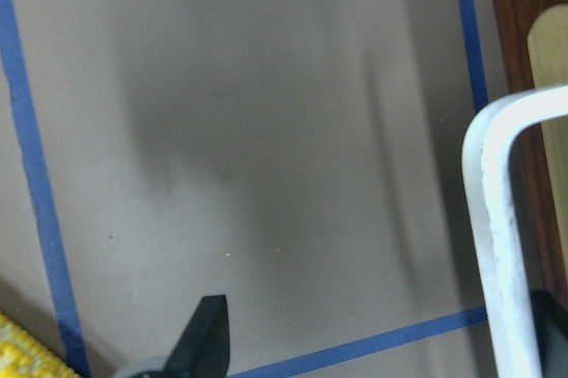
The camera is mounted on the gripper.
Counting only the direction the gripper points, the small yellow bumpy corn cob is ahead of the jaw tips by 2 in.
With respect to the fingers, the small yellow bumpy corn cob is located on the left.
